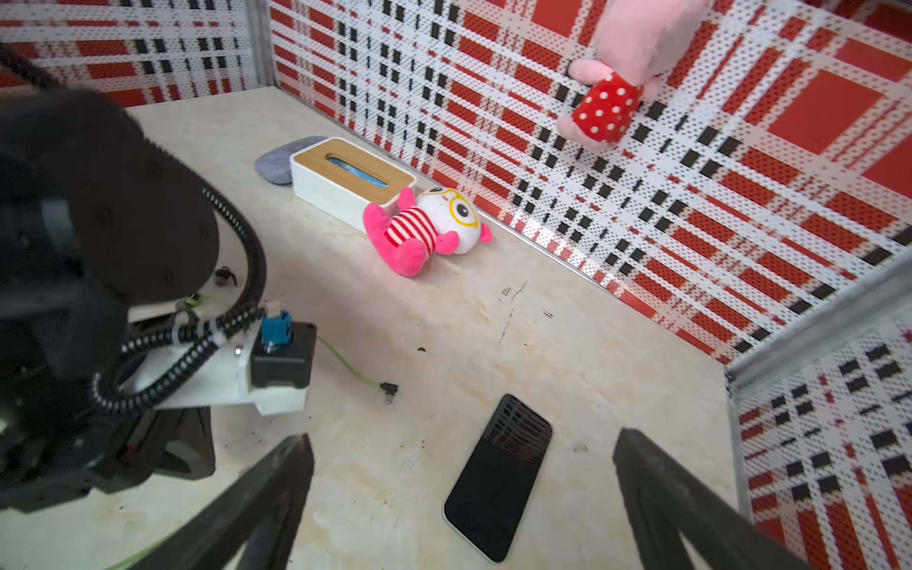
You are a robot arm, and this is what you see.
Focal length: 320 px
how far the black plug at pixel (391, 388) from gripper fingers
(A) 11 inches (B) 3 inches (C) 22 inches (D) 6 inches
(A)
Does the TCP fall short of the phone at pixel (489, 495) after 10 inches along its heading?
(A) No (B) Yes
(A)
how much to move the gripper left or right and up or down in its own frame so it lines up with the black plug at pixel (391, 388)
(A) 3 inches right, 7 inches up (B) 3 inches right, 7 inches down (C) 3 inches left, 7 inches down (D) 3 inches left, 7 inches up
(C)
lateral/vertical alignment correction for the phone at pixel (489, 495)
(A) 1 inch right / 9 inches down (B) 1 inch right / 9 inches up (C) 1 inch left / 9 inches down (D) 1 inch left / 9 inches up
(A)
